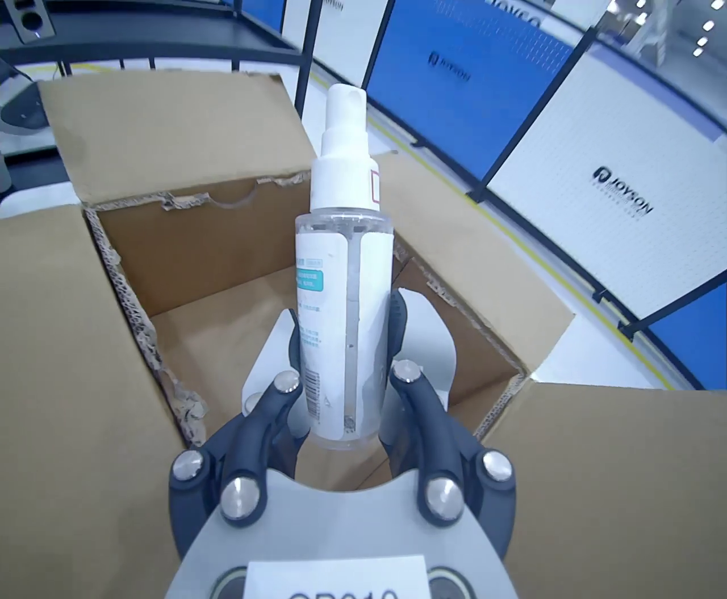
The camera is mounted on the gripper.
Of the cardboard box at (188, 171) and the bottle at (344, 242), the one farther from the camera is the cardboard box.
The breadth of the bottle at (344, 242) is about 35 mm.
At full length, the bottle at (344, 242) measures close to 140 mm.
